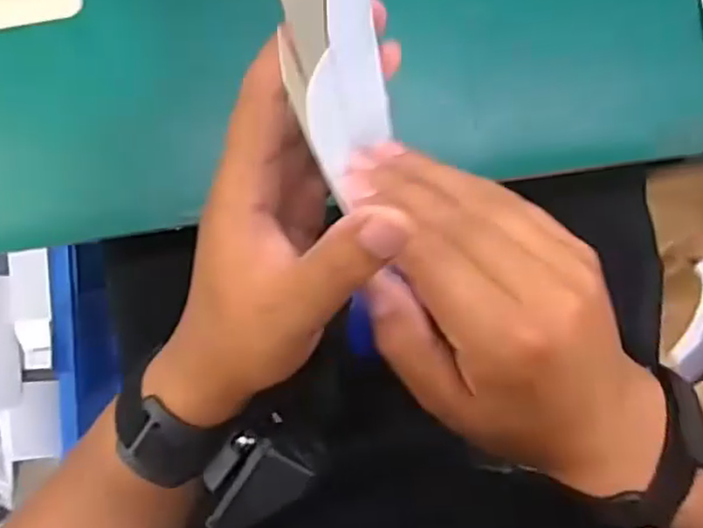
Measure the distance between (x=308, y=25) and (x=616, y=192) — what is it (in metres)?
0.398

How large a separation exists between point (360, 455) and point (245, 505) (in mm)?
138

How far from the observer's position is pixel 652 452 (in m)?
0.292

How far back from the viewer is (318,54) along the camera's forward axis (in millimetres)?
233

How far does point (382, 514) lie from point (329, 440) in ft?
0.175

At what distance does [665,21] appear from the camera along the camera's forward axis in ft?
1.373

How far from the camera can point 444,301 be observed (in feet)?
0.795

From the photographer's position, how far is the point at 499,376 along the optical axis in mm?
242

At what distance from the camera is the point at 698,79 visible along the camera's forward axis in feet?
1.377

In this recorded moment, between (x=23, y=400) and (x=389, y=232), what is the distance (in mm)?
689

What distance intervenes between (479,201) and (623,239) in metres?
0.334

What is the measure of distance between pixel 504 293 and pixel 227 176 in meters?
0.110

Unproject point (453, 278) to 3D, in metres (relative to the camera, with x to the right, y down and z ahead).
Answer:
(0.036, 0.004, 0.241)

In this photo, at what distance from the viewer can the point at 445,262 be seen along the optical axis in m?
0.243

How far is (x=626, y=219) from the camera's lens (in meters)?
0.550

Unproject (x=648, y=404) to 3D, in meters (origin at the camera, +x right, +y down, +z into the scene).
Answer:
(0.126, 0.058, 0.299)

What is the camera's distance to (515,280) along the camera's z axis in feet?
0.796

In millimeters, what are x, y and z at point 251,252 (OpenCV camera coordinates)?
(-38, -5, 251)
